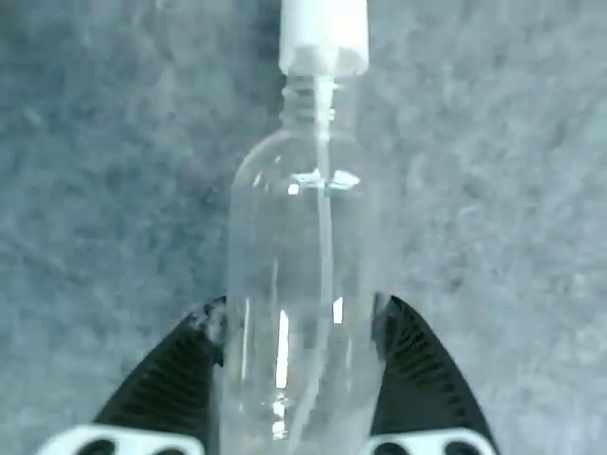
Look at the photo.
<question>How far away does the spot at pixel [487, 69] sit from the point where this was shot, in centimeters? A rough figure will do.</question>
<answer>Maybe 13 cm.</answer>
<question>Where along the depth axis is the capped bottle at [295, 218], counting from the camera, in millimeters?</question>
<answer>The depth is 119 mm.</answer>
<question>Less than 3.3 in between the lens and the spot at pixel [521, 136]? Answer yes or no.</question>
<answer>No.</answer>
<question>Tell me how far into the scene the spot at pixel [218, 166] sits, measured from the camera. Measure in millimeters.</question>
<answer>It's roughly 122 mm from the lens.</answer>
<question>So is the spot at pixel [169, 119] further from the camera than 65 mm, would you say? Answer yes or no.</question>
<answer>Yes.</answer>
